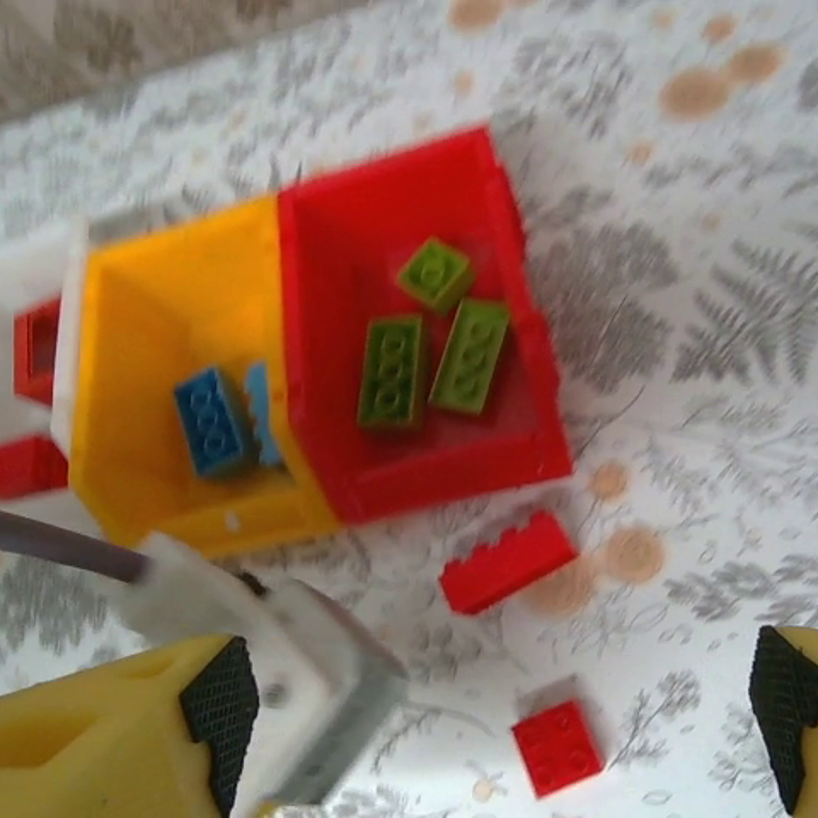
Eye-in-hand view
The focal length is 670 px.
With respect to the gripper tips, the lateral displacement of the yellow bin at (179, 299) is 19.3 cm to the left.
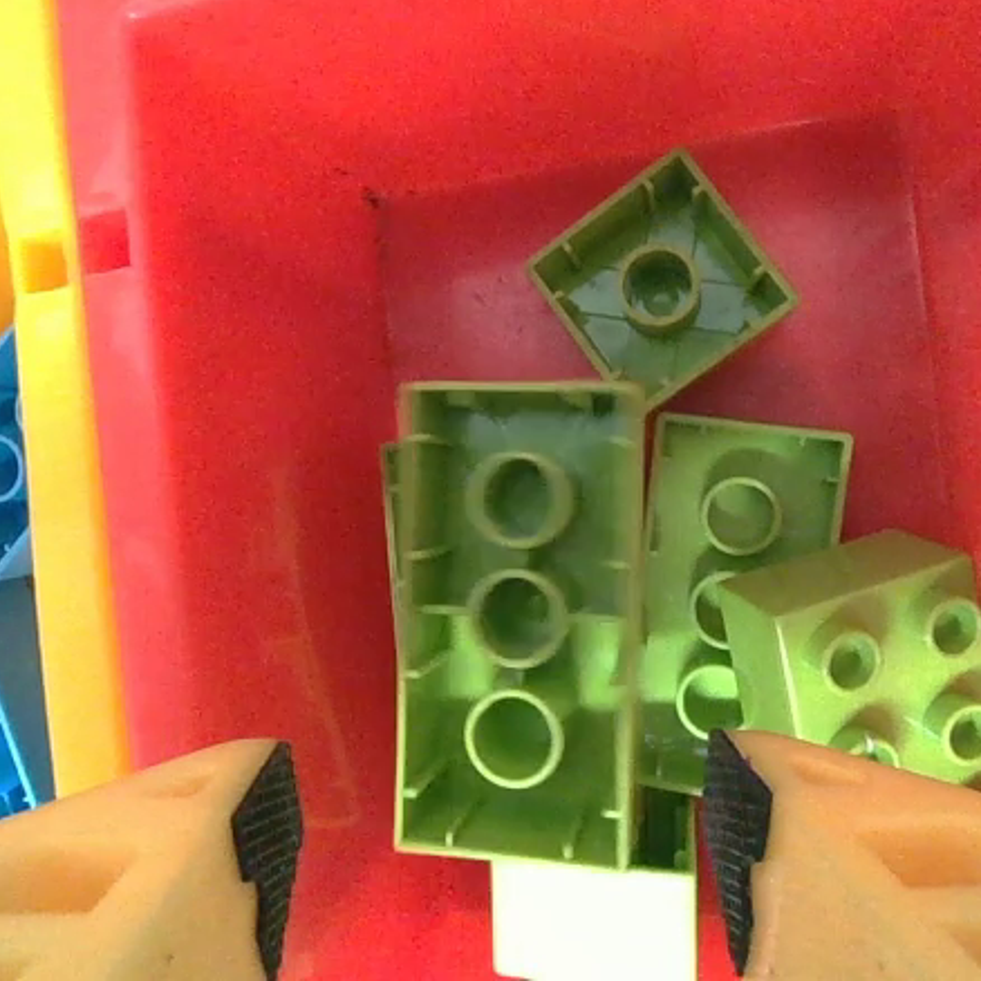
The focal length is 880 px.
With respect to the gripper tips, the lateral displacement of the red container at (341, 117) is 2.3 cm to the left.
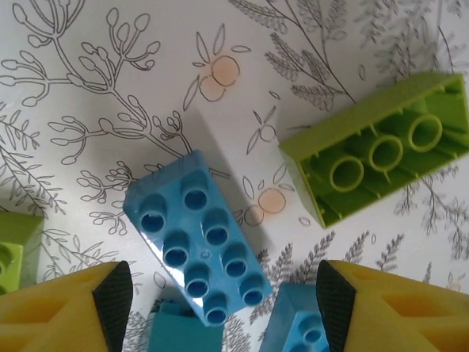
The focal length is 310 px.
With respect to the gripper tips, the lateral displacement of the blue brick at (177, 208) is 1.6 cm to the left.
